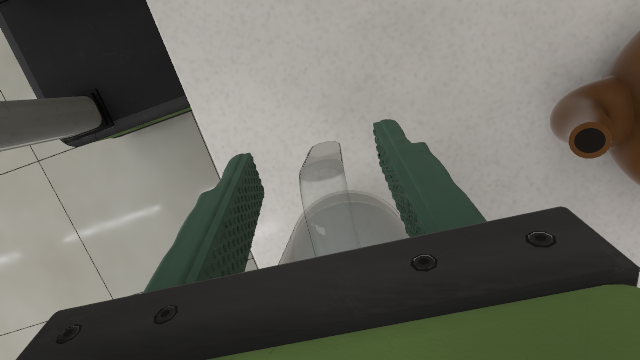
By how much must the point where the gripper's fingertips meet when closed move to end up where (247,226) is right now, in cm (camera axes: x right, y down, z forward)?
(-2.8, 2.9, -3.6)

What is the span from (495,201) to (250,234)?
234 millimetres

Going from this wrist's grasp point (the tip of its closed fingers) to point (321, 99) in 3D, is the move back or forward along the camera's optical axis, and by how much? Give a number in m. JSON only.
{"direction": "forward", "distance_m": 0.105}

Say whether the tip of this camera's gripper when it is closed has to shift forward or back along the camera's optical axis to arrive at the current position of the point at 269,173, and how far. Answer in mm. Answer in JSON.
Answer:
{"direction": "forward", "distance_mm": 121}

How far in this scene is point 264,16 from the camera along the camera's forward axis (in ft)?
0.905

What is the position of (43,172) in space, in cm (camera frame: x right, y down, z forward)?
(-94.7, -2.6, 126.9)

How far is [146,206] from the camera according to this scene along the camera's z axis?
1290mm

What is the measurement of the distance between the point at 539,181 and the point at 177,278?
0.978 feet

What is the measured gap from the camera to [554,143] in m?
0.294

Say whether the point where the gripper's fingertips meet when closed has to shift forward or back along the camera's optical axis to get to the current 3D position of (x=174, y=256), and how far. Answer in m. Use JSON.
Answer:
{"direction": "back", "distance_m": 0.074}

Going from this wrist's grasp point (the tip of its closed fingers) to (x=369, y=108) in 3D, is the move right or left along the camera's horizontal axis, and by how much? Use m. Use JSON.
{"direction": "right", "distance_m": 0.041}

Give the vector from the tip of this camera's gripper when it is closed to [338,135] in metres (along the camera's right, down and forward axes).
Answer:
(0.017, -0.025, 0.112)

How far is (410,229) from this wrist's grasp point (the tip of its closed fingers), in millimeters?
76

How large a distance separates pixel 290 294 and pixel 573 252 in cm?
4.9

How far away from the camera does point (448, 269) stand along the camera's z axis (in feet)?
0.212

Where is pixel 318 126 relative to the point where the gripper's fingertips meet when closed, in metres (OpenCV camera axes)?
(0.001, -0.032, 0.110)

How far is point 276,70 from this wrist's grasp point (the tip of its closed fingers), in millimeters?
129

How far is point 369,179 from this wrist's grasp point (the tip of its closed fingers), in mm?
128

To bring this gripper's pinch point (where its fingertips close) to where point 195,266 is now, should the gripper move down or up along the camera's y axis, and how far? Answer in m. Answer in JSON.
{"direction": "down", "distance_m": 0.035}

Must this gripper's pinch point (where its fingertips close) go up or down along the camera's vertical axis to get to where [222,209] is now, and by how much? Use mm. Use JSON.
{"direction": "down", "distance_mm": 21}
